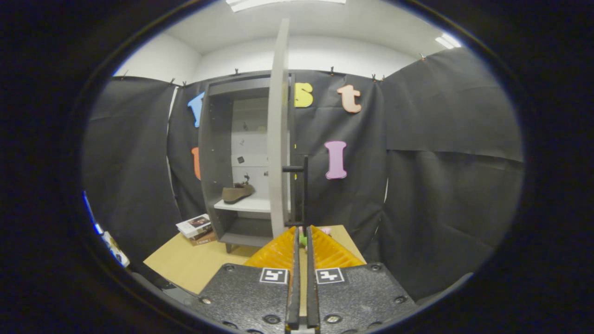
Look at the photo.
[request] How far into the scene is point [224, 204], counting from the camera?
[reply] 23.5 in
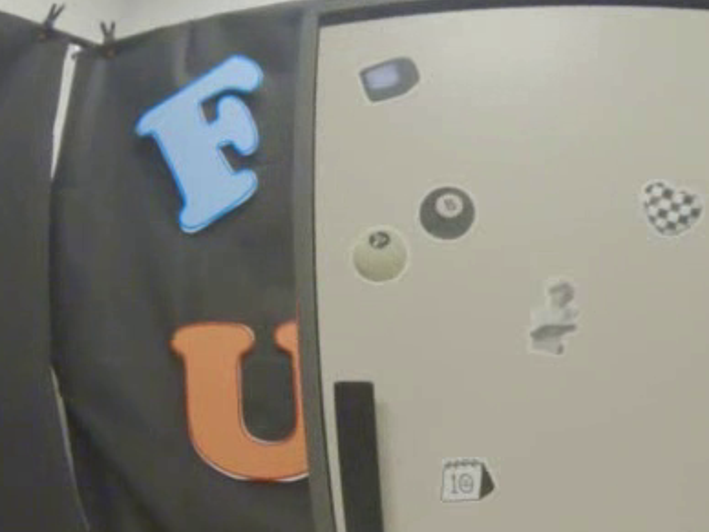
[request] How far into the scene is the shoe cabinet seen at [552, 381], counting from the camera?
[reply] 16.7 in
